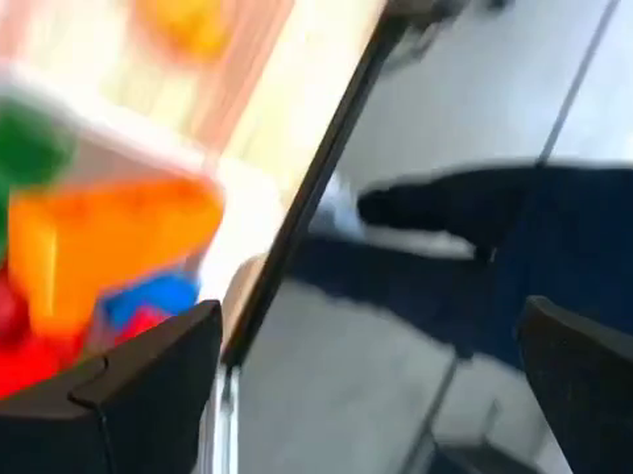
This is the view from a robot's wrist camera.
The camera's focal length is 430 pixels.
more distant: pixel (474, 73) or pixel (136, 63): pixel (474, 73)
pixel (102, 219) observed depth: 18.4 cm
farther target (pixel (400, 184), pixel (278, 229)): pixel (400, 184)
further back: pixel (503, 303) or pixel (136, 75): pixel (503, 303)
